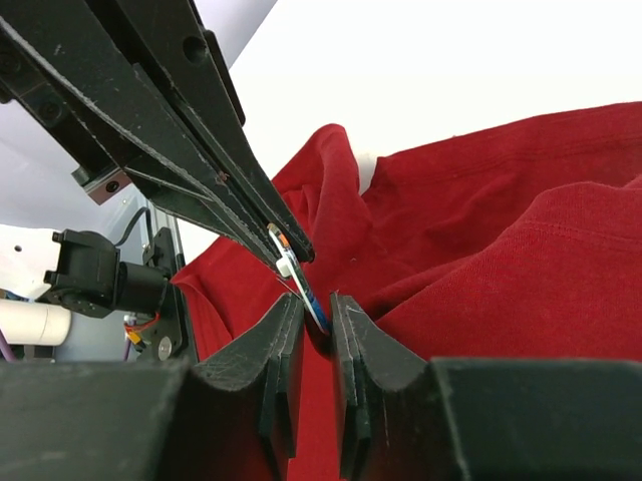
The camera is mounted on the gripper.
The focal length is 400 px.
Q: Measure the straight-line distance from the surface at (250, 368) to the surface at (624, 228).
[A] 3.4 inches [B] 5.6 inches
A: [B]
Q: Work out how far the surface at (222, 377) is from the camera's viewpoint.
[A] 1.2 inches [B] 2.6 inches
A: [B]
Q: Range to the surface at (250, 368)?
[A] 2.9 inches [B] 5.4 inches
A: [A]
